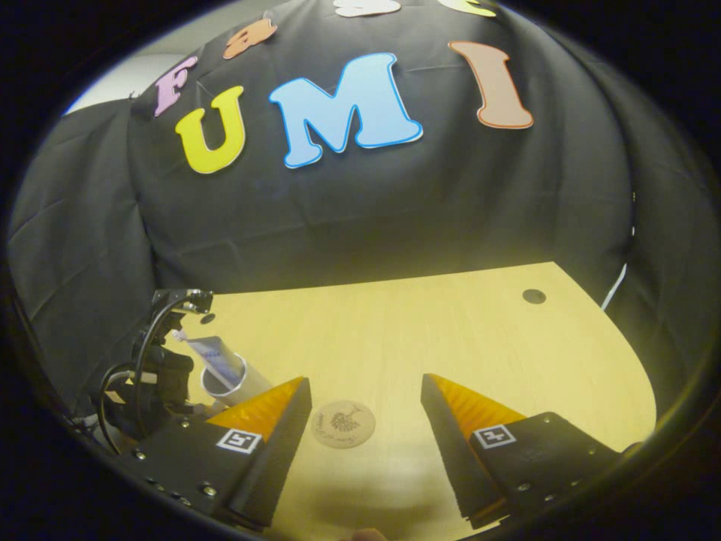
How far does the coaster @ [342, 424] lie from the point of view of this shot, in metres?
I'd estimate 0.303 m.
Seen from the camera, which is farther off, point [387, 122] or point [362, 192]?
It's point [362, 192].
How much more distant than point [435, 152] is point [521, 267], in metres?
My estimate is 0.095 m.
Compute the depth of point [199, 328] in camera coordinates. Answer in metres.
Roughly 0.615 m.
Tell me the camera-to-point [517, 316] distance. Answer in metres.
Around 0.431 m.
